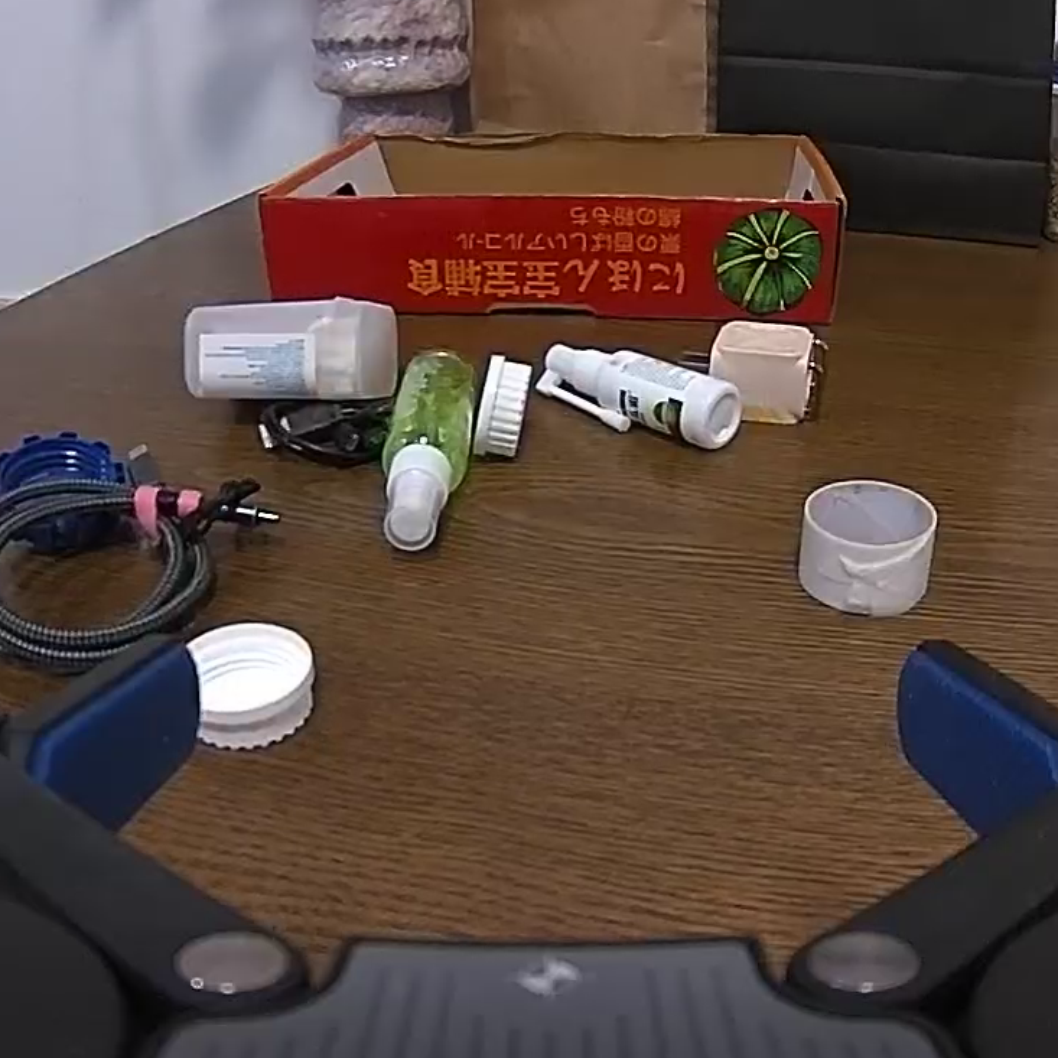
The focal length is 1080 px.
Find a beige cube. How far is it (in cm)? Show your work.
Pixel: (764, 371)
Endpoints: (707, 367), (819, 379)
Size in the image = sqrt((819 - 707)^2 + (379 - 367)^2) = 113 px
True size: about 4.9 cm
Distance = focal length * true size / size in the image = 1080 * 4.9 / 113 = 46.8 cm
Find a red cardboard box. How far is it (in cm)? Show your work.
Pixel: (552, 256)
Endpoints: (258, 217), (841, 231)
Size in the image = sqrt((841 - 258)^2 + (231 - 217)^2) = 583 px
True size: about 32.8 cm
Distance = focal length * true size / size in the image = 1080 * 32.8 / 583 = 60.8 cm
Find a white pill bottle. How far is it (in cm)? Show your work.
Pixel: (292, 350)
Endpoints: (290, 302), (290, 399)
Size in the image = 399 - 302 = 97 px
True size: about 4.2 cm
Distance = focal length * true size / size in the image = 1080 * 4.2 / 97 = 46.8 cm
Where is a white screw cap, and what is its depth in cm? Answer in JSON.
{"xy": [256, 684], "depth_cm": 27.9}
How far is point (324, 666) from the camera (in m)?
0.312
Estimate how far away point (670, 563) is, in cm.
36.2
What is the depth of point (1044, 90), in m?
0.709
